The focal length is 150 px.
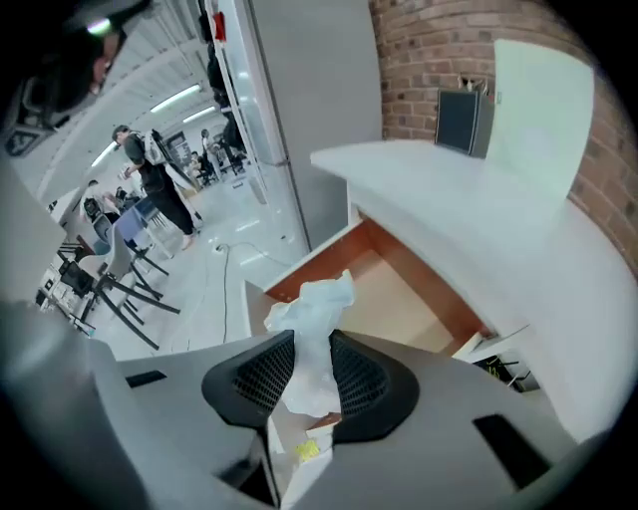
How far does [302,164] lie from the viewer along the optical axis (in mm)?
525

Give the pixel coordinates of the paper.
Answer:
(316, 302)

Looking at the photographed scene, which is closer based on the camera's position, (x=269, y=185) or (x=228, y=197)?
(x=269, y=185)

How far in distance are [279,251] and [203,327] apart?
37.34 inches

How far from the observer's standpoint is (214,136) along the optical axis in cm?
178.3

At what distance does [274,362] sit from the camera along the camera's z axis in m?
0.081

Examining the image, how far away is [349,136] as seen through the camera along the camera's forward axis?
0.529 metres

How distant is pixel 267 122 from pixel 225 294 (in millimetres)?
1280

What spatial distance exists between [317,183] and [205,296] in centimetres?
138.5

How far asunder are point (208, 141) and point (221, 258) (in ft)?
6.863

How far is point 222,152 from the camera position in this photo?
2.035m

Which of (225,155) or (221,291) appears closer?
(221,291)

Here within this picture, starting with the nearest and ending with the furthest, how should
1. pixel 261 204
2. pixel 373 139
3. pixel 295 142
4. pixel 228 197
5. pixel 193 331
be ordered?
pixel 295 142 → pixel 373 139 → pixel 193 331 → pixel 261 204 → pixel 228 197

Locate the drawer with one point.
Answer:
(404, 292)

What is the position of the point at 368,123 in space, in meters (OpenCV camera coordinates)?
(0.222, -0.582, 0.518)

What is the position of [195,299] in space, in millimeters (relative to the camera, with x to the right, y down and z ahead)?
(-1177, 430, 1184)

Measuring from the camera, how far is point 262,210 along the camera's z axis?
169.3 centimetres

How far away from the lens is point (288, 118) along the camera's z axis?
0.398 m

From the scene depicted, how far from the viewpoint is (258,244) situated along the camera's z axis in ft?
4.602
